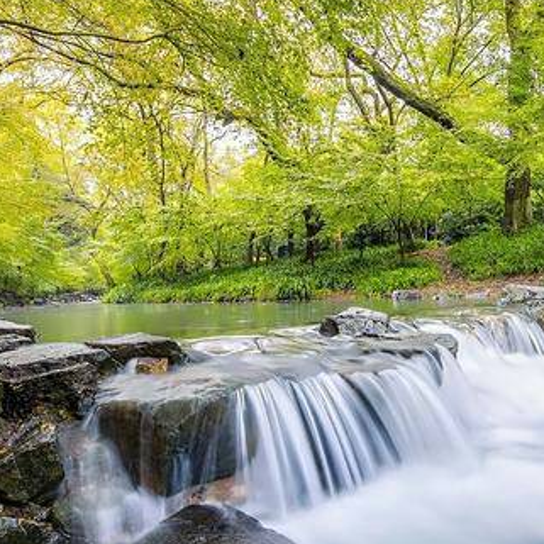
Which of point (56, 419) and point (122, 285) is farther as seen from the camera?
point (122, 285)

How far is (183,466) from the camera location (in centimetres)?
403

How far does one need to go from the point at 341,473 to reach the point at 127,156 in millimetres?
3730

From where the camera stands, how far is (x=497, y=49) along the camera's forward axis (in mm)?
17575

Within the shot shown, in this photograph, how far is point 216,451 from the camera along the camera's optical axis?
4.21 metres

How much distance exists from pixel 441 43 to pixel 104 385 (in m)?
17.5

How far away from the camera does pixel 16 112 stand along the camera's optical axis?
8.95 metres

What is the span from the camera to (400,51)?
16376mm

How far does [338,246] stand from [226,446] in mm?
19472

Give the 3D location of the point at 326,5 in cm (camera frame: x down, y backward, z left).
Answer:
(-178, -375, -37)

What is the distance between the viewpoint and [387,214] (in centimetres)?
1782

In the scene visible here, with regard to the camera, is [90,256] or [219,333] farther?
[90,256]

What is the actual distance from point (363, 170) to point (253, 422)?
11506 millimetres

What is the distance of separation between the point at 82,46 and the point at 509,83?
12.4 metres

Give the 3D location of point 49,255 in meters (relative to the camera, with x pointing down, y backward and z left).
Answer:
(-0.49, -17.97, 7.24)

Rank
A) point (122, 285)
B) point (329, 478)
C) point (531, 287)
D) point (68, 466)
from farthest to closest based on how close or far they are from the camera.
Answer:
1. point (122, 285)
2. point (531, 287)
3. point (329, 478)
4. point (68, 466)

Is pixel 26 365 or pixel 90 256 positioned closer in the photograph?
pixel 26 365

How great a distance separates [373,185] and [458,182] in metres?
2.78

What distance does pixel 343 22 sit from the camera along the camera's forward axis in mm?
4000

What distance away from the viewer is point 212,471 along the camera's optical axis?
416cm

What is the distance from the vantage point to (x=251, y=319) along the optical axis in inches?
493

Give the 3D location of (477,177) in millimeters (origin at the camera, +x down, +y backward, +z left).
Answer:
(-2591, -15062, -5725)

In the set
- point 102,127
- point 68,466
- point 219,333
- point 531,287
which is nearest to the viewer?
point 68,466
